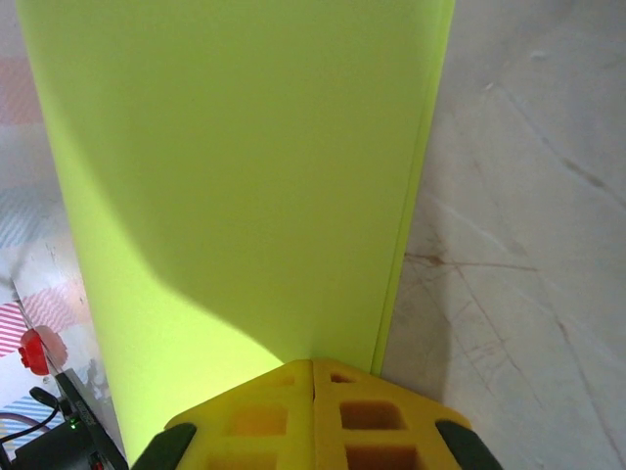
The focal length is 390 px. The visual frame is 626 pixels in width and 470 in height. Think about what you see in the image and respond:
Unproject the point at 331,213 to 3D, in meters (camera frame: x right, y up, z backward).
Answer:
(0.004, 0.004, -0.073)

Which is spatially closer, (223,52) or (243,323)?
(223,52)

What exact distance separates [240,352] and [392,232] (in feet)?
0.224

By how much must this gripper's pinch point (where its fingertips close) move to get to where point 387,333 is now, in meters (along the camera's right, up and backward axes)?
(0.014, 0.017, 0.019)

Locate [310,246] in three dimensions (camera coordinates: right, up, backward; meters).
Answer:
(0.000, -0.002, -0.080)

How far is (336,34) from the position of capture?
60 millimetres

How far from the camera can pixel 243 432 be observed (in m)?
0.070

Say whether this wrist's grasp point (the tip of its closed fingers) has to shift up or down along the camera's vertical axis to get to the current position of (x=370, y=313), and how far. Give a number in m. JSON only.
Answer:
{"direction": "up", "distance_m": 0.020}

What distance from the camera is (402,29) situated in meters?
0.053

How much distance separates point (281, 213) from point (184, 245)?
4.6cm

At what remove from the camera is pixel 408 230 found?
63 millimetres

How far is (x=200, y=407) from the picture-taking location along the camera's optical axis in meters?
0.069

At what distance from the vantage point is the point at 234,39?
7.6 cm

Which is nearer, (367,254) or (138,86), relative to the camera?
(367,254)

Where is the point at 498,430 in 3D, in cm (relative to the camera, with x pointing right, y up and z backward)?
(3.2, -3.2, -6.3)

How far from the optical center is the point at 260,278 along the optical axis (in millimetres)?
95

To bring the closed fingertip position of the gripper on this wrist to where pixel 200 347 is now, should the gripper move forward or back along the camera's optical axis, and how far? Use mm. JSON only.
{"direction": "forward", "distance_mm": 37}

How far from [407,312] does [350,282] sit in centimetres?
1.3

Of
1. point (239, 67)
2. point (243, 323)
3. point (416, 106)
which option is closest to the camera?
point (416, 106)

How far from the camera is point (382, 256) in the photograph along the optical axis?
0.224 feet

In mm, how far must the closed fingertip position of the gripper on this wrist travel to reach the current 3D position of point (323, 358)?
9

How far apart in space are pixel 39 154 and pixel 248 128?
0.623 ft

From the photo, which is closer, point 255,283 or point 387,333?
point 387,333

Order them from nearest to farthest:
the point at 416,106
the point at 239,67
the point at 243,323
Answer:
the point at 416,106, the point at 239,67, the point at 243,323

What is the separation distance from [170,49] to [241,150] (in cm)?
3.2

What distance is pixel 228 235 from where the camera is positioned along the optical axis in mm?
99

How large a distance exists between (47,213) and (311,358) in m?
0.235
